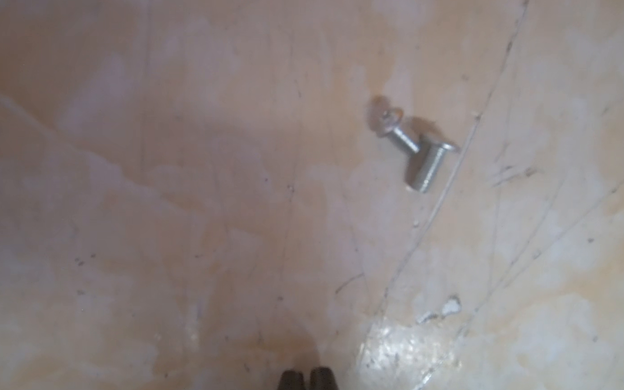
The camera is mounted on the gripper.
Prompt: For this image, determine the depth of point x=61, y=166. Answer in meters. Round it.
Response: Roughly 0.08 m.

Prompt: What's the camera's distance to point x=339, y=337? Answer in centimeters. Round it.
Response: Roughly 10 cm.

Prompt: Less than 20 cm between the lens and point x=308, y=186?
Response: Yep.

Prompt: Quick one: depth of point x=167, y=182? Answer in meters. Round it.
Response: Roughly 0.09 m.

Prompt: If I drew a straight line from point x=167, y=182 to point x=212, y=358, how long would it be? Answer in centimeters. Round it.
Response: Roughly 5 cm.

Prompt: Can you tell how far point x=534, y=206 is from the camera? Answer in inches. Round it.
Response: Roughly 4 in.

